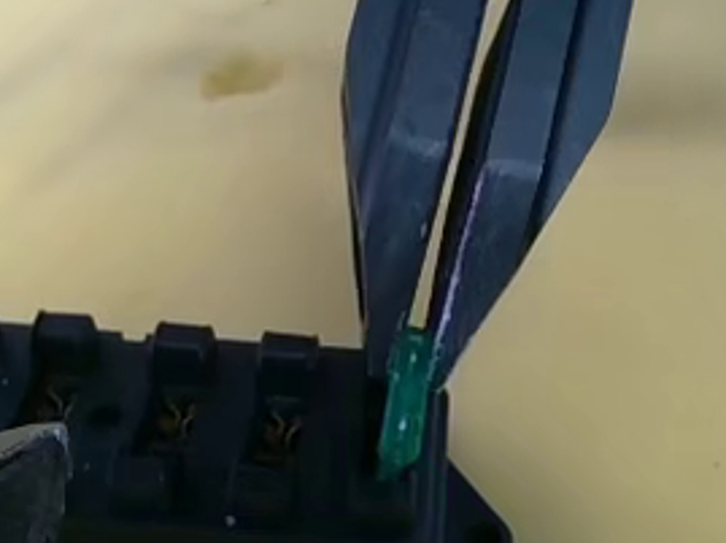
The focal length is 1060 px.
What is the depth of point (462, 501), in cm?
15.7
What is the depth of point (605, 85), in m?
0.131
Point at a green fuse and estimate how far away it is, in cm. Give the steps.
Location: (411, 360)
Edge pixels: (396, 476), (416, 331)
Apparent size = sqrt((416 - 396)^2 + (476 - 331)^2) = 146 px
Real size: about 1.9 cm
Depth = focal length * real size / apparent size = 1060 * 1.9 / 146 = 13.8 cm
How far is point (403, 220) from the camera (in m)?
0.130
